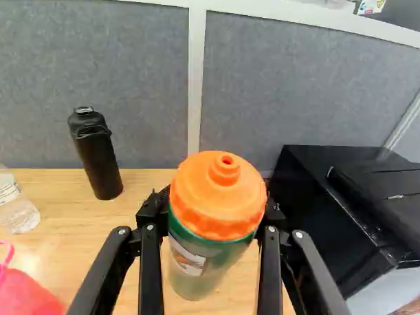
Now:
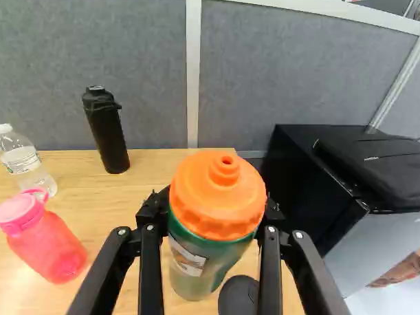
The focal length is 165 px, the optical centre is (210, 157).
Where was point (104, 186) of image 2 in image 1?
[92, 215]
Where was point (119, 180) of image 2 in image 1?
[110, 208]
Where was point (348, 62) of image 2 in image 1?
[364, 81]
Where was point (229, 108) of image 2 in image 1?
[233, 127]
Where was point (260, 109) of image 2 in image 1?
[267, 128]
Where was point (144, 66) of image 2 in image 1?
[141, 82]
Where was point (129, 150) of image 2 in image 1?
[123, 172]
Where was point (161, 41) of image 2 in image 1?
[160, 57]
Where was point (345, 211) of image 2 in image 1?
[367, 260]
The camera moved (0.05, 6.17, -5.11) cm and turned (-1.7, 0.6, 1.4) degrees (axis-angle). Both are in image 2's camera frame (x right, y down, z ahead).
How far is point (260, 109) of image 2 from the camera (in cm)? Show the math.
In image 1: (267, 128)
Lens distortion: small
Corrected for the turn = (267, 128) rotated by (1.7, -0.6, -1.4) degrees = (265, 122)
Parallax in y = 122 - 109 = 13 px
Pixels from centre = 122 - 157 = -35 px
Depth = (focal length * move down - pixels from centre * move ahead) / parallax = (165 * 6.17 - (-35) * (-5.11)) / 13 = (1018.05 - 178.85) / 13 = 839.2 / 13 = 64.6 cm
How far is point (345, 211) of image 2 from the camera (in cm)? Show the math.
In image 1: (367, 260)
Lens distortion: too large to triangulate
Depth by eye: about 37.6 cm
